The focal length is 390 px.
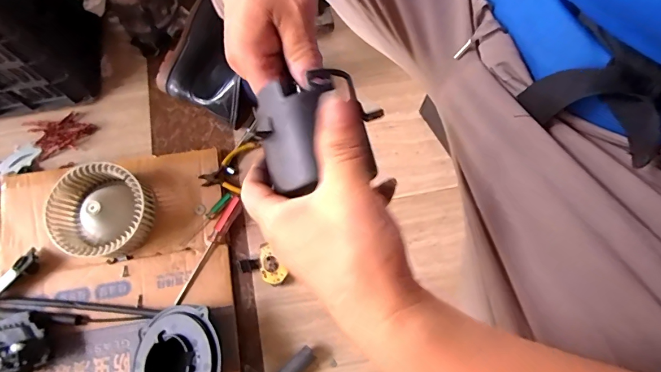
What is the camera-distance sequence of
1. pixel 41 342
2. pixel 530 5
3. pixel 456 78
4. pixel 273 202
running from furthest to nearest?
pixel 41 342 > pixel 456 78 > pixel 530 5 > pixel 273 202

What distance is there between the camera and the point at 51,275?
635 mm

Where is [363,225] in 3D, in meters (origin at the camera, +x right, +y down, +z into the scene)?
(0.016, 0.019, 0.191)

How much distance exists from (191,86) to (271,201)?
53.6 centimetres

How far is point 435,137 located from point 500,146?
17.15 inches

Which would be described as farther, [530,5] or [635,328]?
[530,5]

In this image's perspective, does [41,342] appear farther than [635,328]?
Yes

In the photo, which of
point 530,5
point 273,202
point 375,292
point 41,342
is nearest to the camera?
point 375,292

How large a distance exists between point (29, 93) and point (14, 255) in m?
0.281

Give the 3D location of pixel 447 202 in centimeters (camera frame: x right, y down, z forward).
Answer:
(20.4, 2.9, 69.2)

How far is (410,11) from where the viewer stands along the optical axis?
357 mm

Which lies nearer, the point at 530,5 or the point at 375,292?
the point at 375,292

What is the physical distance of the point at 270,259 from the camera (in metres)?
0.657

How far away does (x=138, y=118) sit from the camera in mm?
744

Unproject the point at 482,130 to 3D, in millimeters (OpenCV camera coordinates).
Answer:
(122, -45, 319)

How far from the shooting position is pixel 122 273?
2.075ft

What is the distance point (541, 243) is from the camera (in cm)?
26.4

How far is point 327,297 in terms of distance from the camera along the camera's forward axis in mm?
200

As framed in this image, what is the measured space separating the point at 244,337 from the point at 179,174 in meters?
0.294

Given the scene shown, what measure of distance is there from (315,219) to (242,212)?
494 millimetres

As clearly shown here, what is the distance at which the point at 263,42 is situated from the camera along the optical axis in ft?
0.827

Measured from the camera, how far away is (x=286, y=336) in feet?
2.062

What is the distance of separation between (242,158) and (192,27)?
0.813ft
